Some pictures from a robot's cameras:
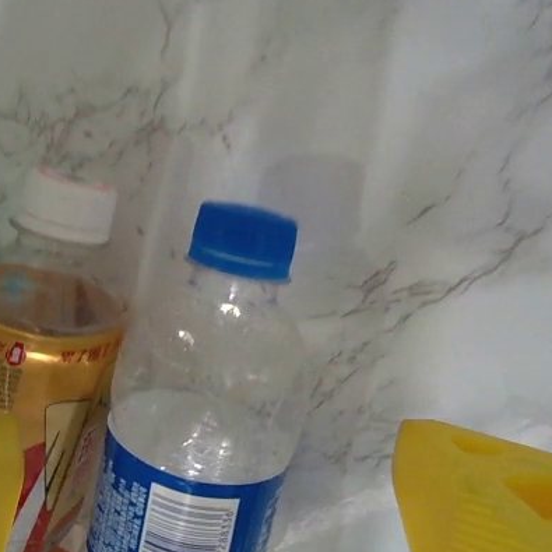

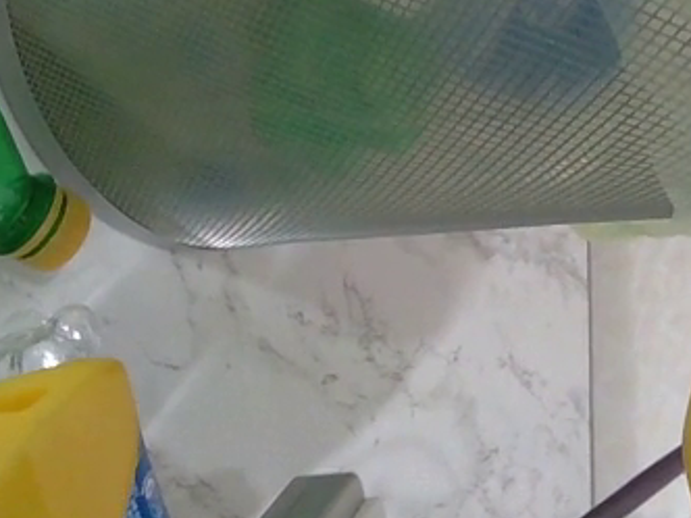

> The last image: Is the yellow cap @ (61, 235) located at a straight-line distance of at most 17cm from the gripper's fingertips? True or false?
False
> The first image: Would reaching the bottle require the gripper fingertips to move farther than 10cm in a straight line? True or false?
False
